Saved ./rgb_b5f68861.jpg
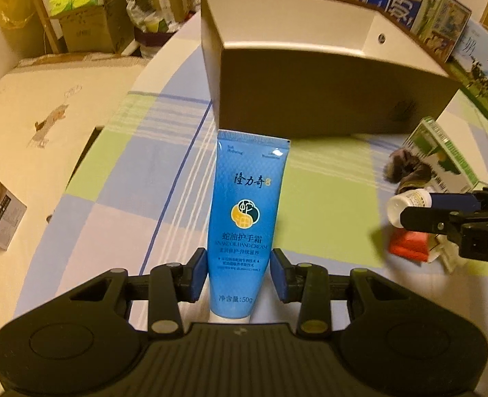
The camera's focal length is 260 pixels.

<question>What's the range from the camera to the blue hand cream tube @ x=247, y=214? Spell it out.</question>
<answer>fourteen centimetres</answer>
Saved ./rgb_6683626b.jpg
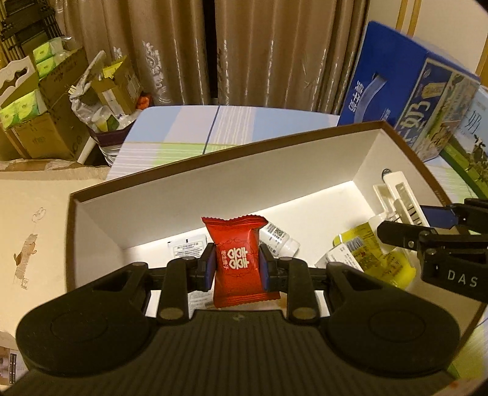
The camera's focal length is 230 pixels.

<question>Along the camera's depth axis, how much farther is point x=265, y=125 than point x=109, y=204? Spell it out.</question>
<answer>twenty-one centimetres</answer>
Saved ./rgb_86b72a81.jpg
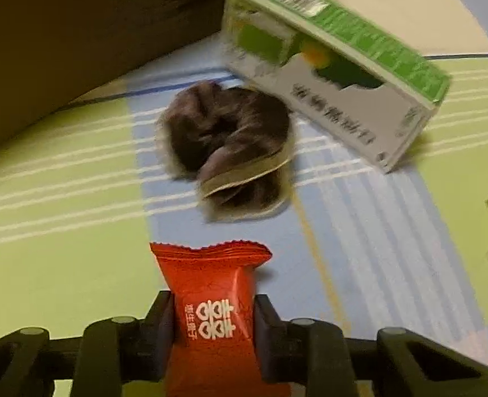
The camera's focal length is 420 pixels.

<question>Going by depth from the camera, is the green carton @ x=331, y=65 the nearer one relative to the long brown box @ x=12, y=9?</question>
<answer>no</answer>
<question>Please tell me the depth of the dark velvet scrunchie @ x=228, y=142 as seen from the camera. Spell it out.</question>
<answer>seventeen centimetres</answer>
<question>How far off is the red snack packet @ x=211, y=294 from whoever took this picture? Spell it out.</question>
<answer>fourteen centimetres</answer>
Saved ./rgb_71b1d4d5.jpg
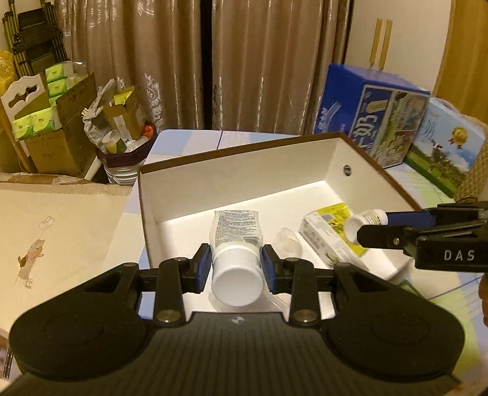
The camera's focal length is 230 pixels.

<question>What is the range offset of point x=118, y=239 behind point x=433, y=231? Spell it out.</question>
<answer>twenty-two centimetres</answer>
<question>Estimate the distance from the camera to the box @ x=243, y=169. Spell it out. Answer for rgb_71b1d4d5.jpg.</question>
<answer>thirty-five centimetres</answer>
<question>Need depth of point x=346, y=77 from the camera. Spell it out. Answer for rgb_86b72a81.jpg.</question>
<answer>nineteen centimetres</answer>
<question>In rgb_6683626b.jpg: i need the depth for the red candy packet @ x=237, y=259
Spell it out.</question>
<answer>fourteen centimetres</answer>
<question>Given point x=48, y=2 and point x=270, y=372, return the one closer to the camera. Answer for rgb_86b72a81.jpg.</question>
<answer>point x=270, y=372</answer>
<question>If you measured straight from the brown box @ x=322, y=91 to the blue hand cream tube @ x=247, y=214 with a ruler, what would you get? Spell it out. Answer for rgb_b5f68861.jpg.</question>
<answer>seventeen centimetres</answer>
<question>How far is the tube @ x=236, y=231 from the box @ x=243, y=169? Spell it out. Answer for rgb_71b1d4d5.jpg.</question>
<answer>twenty-one centimetres</answer>
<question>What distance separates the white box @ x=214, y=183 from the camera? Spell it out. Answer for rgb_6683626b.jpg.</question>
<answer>twenty-one centimetres</answer>
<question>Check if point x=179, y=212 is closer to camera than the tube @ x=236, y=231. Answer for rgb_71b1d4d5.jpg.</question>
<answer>no</answer>
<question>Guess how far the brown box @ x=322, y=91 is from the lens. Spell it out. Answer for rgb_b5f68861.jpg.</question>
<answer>twenty-three centimetres</answer>
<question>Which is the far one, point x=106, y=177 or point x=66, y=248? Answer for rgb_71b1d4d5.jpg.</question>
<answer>point x=106, y=177</answer>
